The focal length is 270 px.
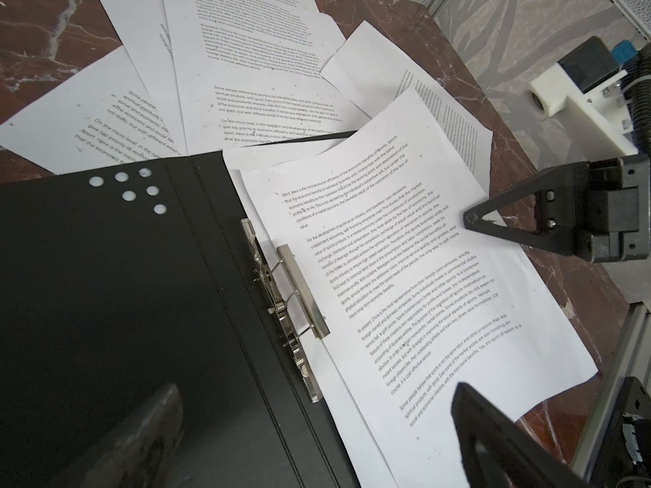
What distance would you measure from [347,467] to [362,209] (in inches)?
7.85

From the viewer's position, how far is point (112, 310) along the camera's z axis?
0.523 feet

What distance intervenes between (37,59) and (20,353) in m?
0.199

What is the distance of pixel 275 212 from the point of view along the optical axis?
0.776 feet

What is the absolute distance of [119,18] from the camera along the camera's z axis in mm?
240

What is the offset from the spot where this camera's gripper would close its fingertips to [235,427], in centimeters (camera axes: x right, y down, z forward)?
(-5.2, 5.5, 7.2)

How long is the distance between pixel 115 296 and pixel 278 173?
155 millimetres

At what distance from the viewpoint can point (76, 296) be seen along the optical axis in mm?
154

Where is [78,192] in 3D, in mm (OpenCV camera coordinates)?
(-163, -32, 174)

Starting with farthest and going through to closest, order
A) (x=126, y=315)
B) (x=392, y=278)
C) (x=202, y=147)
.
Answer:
1. (x=392, y=278)
2. (x=202, y=147)
3. (x=126, y=315)

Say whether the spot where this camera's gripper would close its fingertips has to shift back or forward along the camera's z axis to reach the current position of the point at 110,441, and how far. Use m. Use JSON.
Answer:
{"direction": "back", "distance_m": 0.027}

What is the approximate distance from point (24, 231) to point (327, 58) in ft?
1.178

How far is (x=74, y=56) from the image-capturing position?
0.209 metres

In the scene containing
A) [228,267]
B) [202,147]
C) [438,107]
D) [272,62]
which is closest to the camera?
[228,267]

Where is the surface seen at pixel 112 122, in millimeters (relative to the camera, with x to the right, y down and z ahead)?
(-163, -87, 203)

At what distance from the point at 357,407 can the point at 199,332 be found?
125mm

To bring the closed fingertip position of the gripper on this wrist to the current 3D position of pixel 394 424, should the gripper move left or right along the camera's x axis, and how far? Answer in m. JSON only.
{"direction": "right", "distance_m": 0.057}

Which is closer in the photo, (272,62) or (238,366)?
(238,366)

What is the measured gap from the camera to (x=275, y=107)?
0.287 metres

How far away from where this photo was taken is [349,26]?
0.432 m

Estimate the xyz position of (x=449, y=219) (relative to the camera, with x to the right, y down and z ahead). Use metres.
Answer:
(0.125, -0.023, 0.282)

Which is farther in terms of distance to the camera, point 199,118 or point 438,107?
point 438,107

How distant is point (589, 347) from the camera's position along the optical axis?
1.286ft

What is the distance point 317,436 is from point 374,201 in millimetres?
200

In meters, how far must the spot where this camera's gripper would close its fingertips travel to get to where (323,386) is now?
0.115

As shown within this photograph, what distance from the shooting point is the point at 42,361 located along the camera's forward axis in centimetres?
13.8

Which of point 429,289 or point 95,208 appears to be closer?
point 95,208
